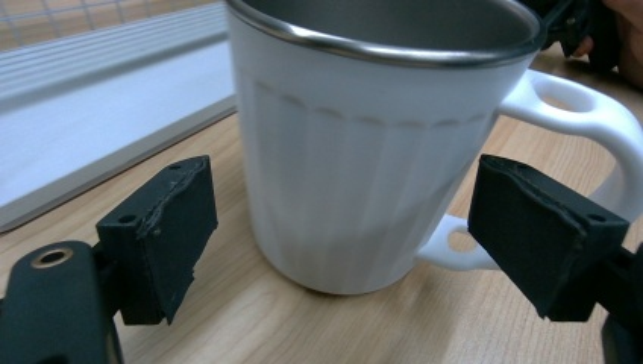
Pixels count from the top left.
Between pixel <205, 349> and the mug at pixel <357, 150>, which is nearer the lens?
the mug at pixel <357, 150>
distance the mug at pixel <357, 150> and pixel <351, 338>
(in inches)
I get 3.1 in.
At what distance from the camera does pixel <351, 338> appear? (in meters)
0.125 m or so.
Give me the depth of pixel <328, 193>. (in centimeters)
About 9.6 cm.
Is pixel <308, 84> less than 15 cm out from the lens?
yes
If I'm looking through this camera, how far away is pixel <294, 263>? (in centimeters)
It's roughly 12.5 cm from the lens.
